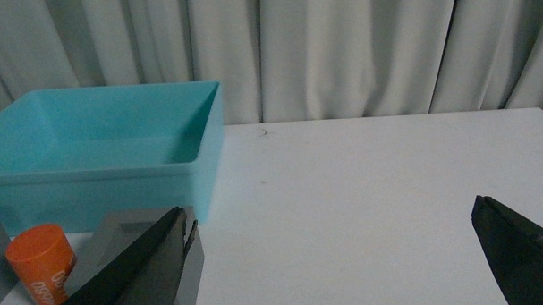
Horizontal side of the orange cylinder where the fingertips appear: right
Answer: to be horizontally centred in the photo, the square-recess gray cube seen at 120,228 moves right.
